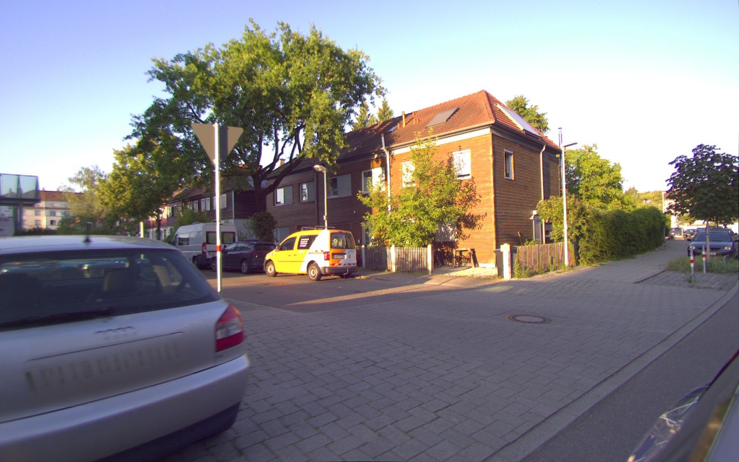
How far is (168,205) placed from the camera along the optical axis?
147 feet

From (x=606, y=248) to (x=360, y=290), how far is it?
45.2 ft

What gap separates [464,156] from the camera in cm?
1755

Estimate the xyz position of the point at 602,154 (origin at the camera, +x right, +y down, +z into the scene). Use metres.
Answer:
(17.06, -4.93, 27.32)

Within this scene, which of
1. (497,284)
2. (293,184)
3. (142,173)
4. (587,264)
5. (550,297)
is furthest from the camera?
(142,173)

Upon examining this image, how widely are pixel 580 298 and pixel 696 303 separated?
2.02 m

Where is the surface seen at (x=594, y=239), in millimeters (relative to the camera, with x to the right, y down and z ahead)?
(10068, 543, 16740)

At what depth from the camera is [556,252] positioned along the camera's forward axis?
14340mm

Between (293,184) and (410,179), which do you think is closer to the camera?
(410,179)

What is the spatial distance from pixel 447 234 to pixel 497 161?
156 inches

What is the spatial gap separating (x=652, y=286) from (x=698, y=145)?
386 inches

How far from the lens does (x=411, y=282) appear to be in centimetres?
1221

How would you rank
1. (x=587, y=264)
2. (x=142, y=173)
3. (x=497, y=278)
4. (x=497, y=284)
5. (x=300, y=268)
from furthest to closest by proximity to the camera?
(x=142, y=173) → (x=587, y=264) → (x=300, y=268) → (x=497, y=278) → (x=497, y=284)

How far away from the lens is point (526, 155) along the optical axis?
1902 cm

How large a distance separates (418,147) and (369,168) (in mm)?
6348

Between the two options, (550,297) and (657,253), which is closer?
(550,297)

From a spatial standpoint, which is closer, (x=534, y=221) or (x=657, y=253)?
(x=534, y=221)

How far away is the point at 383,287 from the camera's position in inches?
430

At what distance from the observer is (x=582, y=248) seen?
16062mm

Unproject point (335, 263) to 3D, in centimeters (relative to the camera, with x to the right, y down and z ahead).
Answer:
(-104, 125, 1334)

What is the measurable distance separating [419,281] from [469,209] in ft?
20.3

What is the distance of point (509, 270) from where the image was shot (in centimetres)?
1200

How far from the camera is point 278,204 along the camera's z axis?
28.3 m
